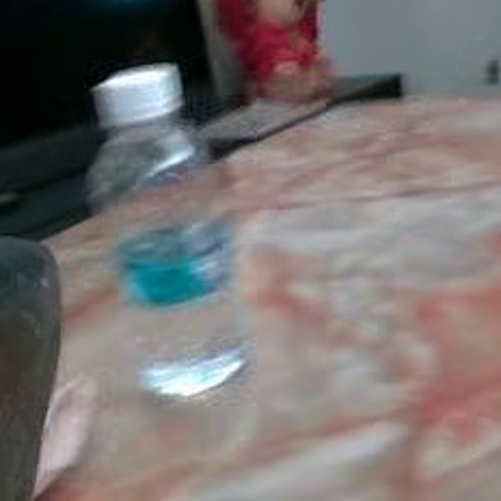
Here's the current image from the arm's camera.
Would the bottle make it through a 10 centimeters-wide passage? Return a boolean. True
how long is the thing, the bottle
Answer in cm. 13.9
